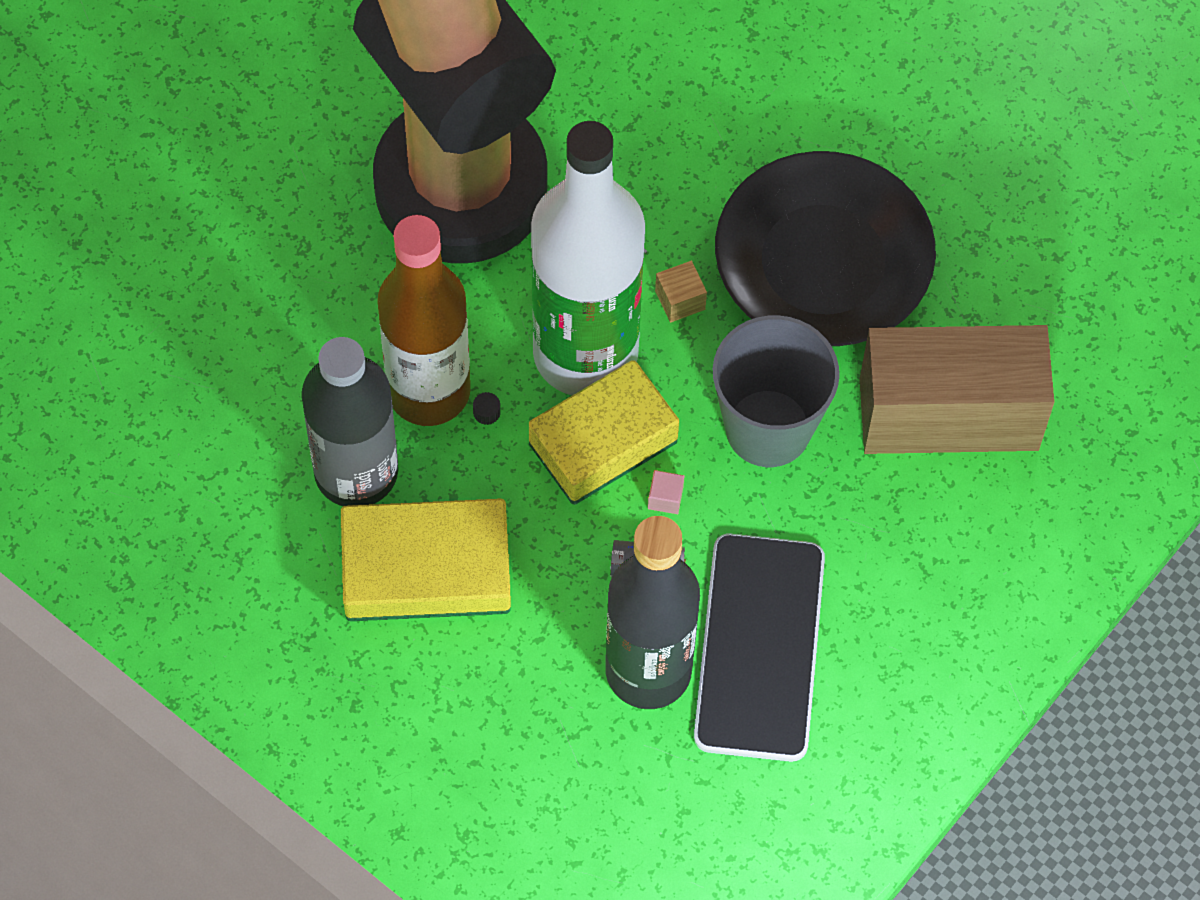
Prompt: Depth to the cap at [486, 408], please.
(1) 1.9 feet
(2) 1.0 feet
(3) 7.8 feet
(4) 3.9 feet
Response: 3

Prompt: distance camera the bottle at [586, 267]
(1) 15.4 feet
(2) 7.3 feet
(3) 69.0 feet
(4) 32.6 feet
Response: 2

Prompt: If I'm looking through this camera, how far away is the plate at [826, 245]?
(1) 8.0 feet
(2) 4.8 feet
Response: 1

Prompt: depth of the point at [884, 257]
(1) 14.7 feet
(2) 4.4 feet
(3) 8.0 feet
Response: 3

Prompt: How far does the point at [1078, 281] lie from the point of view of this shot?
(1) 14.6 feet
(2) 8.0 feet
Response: 2

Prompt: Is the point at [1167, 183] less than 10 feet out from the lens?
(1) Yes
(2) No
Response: 1

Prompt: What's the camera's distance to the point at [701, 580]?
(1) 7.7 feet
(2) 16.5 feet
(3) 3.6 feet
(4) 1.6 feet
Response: 1

